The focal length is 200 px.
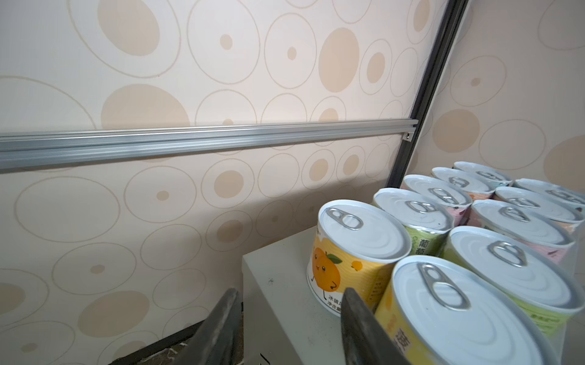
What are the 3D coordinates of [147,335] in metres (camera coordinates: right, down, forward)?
(-0.312, 0.311, 0.445)

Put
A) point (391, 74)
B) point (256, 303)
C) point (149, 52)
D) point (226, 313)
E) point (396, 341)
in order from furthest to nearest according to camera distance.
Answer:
point (391, 74)
point (149, 52)
point (256, 303)
point (396, 341)
point (226, 313)

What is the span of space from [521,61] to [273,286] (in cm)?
64.0

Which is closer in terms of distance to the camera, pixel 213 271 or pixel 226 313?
pixel 226 313

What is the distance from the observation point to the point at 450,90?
0.54 meters

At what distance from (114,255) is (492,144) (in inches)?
32.03

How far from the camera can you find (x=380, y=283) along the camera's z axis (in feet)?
0.49

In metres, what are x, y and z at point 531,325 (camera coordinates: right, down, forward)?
(0.130, 0.072, 0.110)

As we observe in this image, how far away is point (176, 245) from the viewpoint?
40.1 cm

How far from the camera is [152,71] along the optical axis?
0.27 metres

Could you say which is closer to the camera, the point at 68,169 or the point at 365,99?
the point at 68,169

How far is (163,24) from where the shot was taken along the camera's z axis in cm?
25.7

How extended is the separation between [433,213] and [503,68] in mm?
483

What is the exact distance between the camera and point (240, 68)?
0.32 metres

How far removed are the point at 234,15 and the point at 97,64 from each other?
18.2 centimetres

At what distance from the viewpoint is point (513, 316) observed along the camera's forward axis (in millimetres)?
116

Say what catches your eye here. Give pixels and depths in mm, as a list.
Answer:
- far-row green tin [423,240]: 177 mm

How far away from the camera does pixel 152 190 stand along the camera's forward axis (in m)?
0.34
